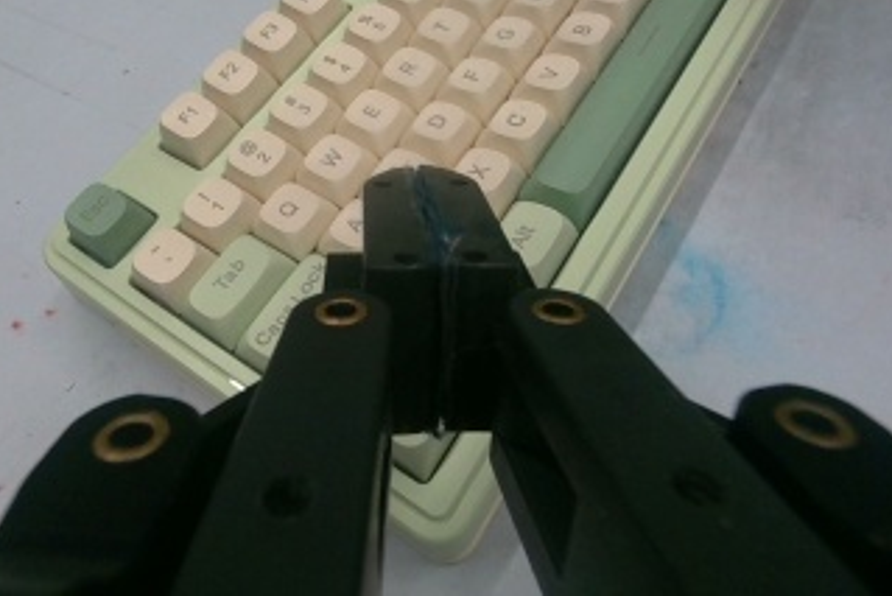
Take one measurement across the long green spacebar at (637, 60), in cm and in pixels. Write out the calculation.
Actual span ≈ 1.7 cm
Edge pixels: (619, 48), (670, 82)
Span in the image = √((670 − 619)² + (82 − 48)²) = 61 px
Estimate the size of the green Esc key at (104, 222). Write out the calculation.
Actual span ≈ 2.0 cm
Edge pixels: (74, 199), (132, 243)
Span in the image = √((132 − 74)² + (243 − 199)²) = 73 px
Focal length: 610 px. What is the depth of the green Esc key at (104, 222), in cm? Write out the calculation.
Depth = focal length × actual span / span in the image = 610 × 2.0 / 73 = 16.7 cm
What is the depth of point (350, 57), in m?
0.180
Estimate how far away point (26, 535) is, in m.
0.047
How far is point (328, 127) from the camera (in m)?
0.174
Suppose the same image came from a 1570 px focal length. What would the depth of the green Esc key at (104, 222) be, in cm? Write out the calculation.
Depth = focal length × actual span / span in the image = 1570 × 2.0 / 73 = 43.0 cm
